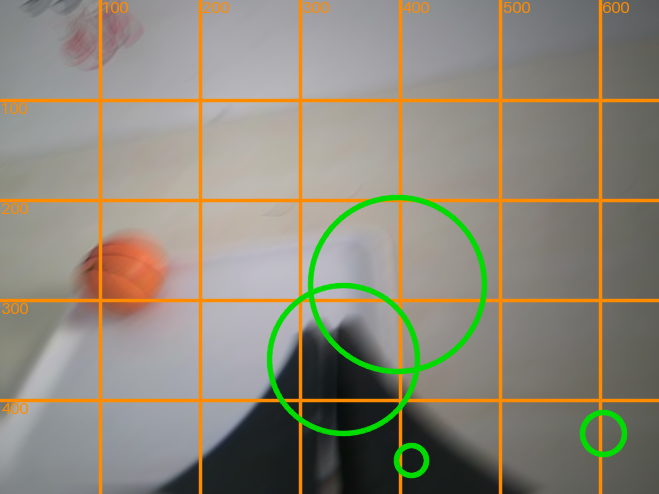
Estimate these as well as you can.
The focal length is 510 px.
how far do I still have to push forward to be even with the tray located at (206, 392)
17.3 centimetres.
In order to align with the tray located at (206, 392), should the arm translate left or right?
Left.
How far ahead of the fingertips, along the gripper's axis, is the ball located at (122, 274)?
23.7 centimetres.
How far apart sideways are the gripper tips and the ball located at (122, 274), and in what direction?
14.7 centimetres to the left.
